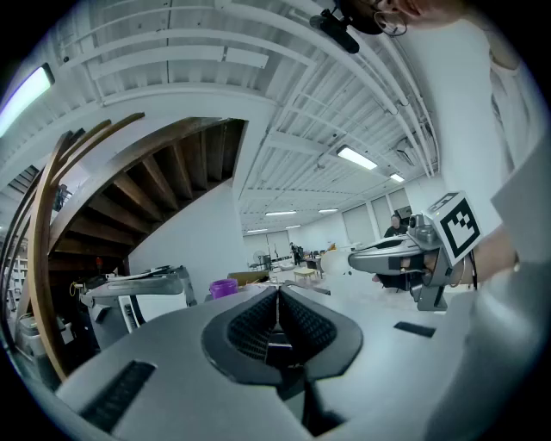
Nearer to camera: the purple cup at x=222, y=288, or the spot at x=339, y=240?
purple cup at x=222, y=288

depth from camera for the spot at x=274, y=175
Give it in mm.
2648

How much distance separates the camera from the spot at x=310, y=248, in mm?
4900

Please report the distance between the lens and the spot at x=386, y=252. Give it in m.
0.145

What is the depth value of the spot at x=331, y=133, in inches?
65.2

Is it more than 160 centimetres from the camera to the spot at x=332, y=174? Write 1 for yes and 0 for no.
1

